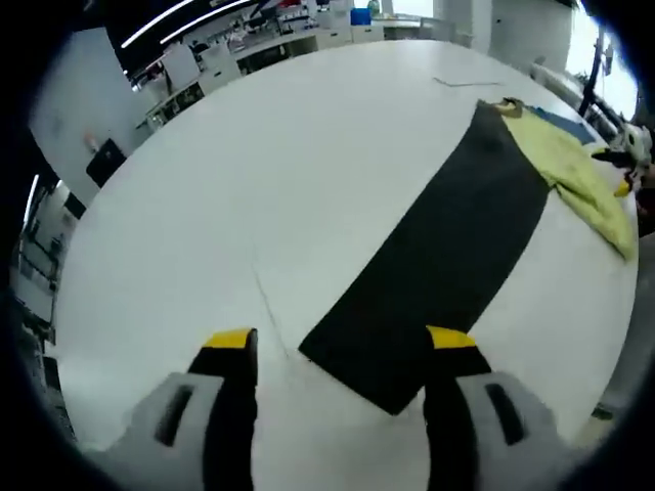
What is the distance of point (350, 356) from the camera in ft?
0.450

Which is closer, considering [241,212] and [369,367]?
[369,367]

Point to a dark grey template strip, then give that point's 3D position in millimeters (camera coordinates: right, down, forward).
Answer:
(435,260), at (79, 16, 161)

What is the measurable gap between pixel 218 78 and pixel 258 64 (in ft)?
3.674

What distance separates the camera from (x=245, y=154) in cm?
28.2

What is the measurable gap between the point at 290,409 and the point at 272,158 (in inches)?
10.99

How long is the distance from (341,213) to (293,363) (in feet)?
0.449

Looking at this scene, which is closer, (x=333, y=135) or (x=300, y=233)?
(x=300, y=233)

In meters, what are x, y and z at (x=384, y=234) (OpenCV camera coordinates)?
(0.041, -0.005, 0.183)

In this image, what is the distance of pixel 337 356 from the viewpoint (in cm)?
13.9

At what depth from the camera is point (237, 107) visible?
0.407 metres

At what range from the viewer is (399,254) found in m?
0.169

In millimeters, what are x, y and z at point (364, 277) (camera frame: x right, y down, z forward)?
(22, 29, 164)

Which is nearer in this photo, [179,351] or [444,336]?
[444,336]

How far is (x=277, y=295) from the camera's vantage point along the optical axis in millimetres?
170

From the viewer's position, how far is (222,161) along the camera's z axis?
0.289 metres

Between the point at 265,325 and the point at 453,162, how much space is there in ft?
0.831

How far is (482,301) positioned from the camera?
13.8cm
